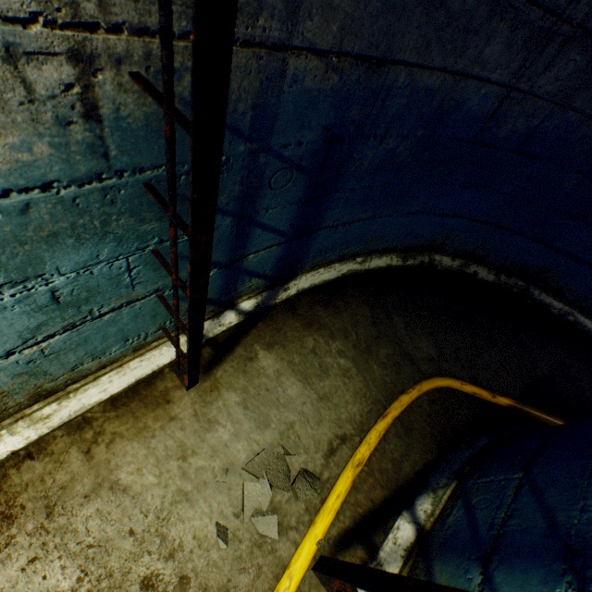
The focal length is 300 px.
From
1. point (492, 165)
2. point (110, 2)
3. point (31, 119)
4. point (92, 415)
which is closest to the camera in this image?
point (110, 2)

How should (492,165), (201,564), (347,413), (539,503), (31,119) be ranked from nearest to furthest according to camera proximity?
(31,119), (539,503), (201,564), (347,413), (492,165)

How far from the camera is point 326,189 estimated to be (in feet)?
5.63

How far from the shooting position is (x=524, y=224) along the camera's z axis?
2861 mm

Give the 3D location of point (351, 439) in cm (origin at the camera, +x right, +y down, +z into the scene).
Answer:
(35, 91, 188)

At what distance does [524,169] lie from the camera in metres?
2.42

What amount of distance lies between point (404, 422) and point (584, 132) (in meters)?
2.51

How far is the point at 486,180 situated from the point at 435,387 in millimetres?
1744

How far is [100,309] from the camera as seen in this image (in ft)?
3.97

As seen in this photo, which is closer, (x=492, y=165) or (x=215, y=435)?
(x=215, y=435)

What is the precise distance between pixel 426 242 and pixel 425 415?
5.54 ft

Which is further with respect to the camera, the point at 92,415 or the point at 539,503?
the point at 92,415

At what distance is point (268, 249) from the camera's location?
5.92 ft

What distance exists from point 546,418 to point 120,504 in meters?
3.00

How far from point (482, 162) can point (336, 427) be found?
225 cm

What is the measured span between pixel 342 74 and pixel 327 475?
1.99 m

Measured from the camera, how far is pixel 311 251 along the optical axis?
2.23 metres

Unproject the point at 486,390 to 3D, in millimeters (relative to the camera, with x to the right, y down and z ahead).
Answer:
(1509, 753, 2350)

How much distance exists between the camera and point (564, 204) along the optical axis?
8.74 feet

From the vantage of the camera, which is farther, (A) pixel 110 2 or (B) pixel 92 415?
(B) pixel 92 415

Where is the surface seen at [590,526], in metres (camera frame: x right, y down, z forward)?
(0.95, 0.75, 0.96)

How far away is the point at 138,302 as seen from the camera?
1.35 m

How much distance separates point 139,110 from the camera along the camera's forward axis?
30.5 inches
